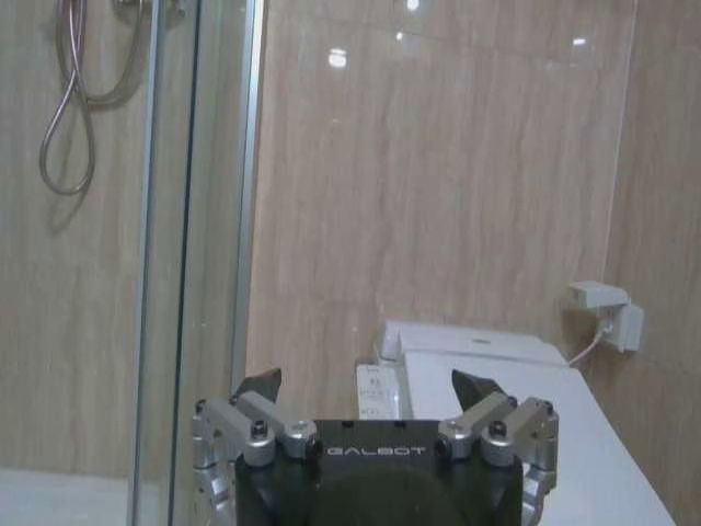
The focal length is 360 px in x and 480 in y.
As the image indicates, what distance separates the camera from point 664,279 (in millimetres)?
884

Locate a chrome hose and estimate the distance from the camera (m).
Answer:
(66, 109), 0.936 m

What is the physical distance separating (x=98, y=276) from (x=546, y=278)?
1258mm

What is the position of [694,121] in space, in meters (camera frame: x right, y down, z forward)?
(0.819, -0.277, 0.834)

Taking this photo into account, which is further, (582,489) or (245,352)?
(245,352)

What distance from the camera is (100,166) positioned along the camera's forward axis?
94.7cm

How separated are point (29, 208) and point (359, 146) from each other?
2.899ft

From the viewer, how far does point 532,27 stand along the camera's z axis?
1006 mm

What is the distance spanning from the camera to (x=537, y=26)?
1.01 meters

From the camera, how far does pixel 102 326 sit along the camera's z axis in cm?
94.3

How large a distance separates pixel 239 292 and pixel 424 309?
52.5cm

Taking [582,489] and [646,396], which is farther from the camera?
[646,396]

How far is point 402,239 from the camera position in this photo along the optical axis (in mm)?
1036

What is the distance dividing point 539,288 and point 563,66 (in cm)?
49.2

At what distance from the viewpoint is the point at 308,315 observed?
101.0 centimetres

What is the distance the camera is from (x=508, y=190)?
1.04 meters

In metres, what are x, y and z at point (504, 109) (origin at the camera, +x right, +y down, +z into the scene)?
(0.445, -0.362, 1.023)
